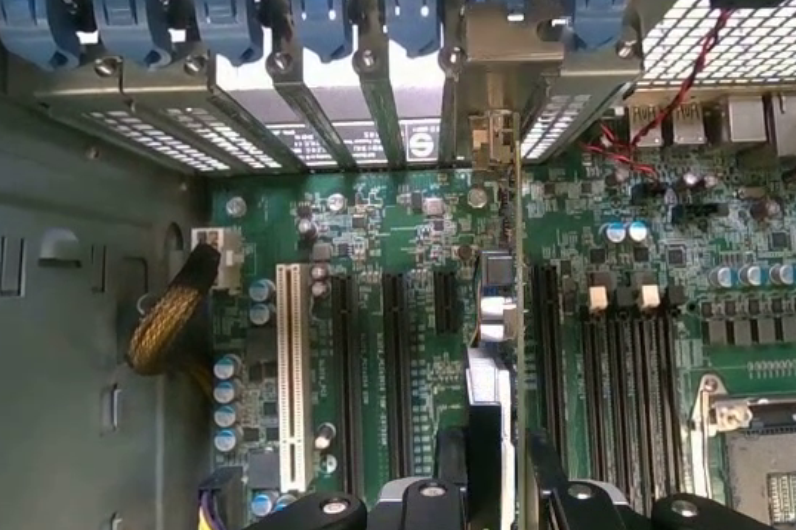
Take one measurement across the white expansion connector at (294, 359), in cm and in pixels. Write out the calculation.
True span ≈ 8.6 cm
Endpoints: (293, 264), (297, 489)
Span in pixels = √((297 − 293)² + (489 − 264)²) = 225 px
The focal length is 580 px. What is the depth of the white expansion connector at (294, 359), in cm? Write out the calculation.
Distance from the camera = focal length × true span ÷ span in pixels = 580 × 8.6 ÷ 225 = 22.2 cm
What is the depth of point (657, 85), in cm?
21.4
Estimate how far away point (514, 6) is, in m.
0.133
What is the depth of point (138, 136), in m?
0.172
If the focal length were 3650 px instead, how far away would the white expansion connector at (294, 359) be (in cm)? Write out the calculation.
Distance from the camera = focal length × true span ÷ span in pixels = 3650 × 8.6 ÷ 225 = 139.5 cm
